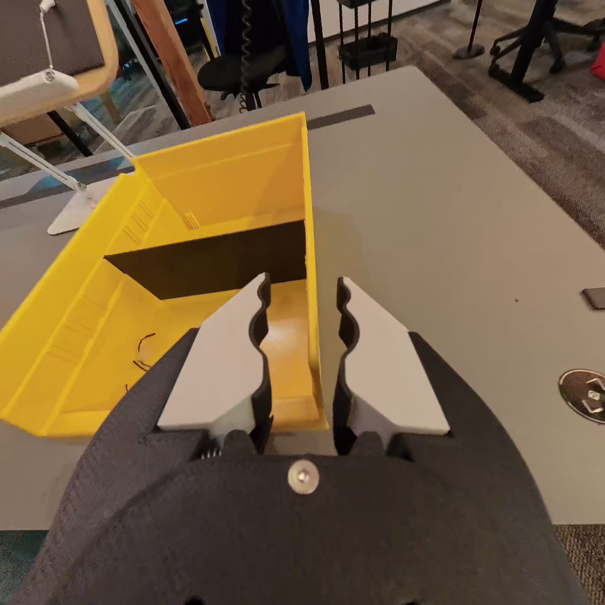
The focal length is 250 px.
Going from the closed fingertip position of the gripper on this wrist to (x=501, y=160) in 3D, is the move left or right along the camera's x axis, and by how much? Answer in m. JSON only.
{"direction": "right", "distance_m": 0.244}

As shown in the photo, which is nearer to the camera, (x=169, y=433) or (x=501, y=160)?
(x=169, y=433)

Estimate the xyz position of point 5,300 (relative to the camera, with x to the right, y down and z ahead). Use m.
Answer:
(-0.442, -0.003, 0.377)

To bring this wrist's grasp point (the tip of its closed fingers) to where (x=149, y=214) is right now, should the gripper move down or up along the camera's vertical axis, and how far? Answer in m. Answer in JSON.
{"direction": "up", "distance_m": 0.091}

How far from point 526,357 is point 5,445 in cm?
45.7

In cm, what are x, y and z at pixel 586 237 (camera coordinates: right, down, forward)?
(25.6, -5.8, 22.8)

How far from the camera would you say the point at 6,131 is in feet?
9.504

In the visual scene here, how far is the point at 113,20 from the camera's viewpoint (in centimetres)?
435.2

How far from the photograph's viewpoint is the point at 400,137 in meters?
0.394

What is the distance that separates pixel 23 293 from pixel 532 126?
7.476ft

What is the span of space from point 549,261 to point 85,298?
405mm

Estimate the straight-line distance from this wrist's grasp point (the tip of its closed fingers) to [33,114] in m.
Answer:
0.487

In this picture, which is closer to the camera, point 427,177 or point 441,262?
point 441,262

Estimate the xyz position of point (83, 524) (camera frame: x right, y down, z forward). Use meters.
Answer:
(-0.040, 0.040, 0.046)

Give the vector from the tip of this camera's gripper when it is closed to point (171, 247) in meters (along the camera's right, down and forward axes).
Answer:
(-0.120, -0.035, 0.079)

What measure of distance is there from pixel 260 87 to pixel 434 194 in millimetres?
1815

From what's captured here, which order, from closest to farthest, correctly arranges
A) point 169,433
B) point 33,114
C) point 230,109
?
point 169,433 → point 33,114 → point 230,109

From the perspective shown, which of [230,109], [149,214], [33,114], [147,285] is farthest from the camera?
[230,109]

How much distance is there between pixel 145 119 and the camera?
3.260 metres

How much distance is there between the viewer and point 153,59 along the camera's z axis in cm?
155.8

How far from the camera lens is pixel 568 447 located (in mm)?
153

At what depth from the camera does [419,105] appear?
0.438 metres

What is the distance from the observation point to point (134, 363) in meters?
0.251

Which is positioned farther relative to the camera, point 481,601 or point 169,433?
point 169,433

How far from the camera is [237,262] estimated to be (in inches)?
9.83

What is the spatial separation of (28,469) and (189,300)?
19.6 centimetres

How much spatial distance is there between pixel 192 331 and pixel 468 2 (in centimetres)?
514.4
